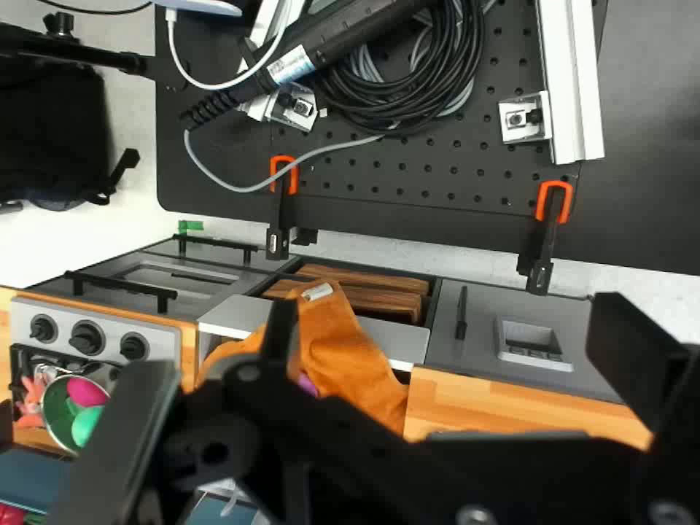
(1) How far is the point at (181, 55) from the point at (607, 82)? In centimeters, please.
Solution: 40.6 centimeters
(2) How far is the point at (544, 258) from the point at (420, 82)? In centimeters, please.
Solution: 19.7 centimeters
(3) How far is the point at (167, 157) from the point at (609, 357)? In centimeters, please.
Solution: 54.2 centimeters
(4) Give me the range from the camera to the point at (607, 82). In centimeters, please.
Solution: 46.7 centimeters
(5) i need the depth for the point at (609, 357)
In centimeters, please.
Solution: 14.4 centimeters
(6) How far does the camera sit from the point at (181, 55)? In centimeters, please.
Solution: 54.2 centimeters
